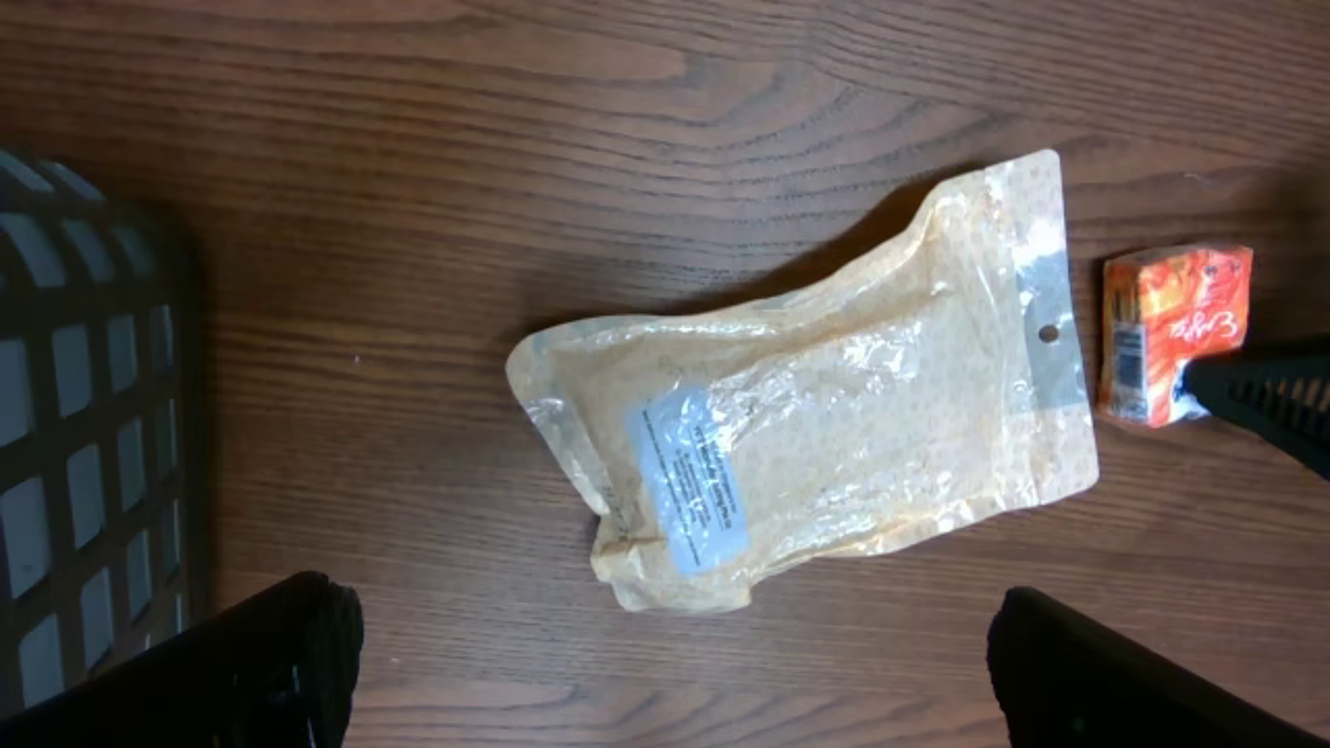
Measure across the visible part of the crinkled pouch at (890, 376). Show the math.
Real size ≈ 22.2 cm
Edges: (573, 484), (1071, 316)
Size in the image = √((1071 − 573)² + (484 − 316)²) = 526 px
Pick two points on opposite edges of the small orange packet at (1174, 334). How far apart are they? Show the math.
Real size ≈ 7.7 cm
Edges: (1170, 423), (1179, 247)
Size in the image = √((1179 − 1170)² + (423 − 247)²) = 176 px
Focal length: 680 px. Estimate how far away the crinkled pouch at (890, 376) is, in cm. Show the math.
Depth = focal length × real size / size in the image = 680 × 22.2 / 526 = 28.7 cm
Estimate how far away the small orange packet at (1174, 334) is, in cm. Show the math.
Depth = focal length × real size / size in the image = 680 × 7.7 / 176 = 29.8 cm
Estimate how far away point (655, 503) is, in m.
0.262
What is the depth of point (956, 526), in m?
0.307
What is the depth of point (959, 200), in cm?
26.5
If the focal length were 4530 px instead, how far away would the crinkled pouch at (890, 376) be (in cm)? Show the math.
Depth = focal length × real size / size in the image = 4530 × 22.2 / 526 = 191.2 cm
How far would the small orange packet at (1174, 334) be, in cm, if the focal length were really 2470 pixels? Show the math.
Depth = focal length × real size / size in the image = 2470 × 7.7 / 176 = 108.1 cm
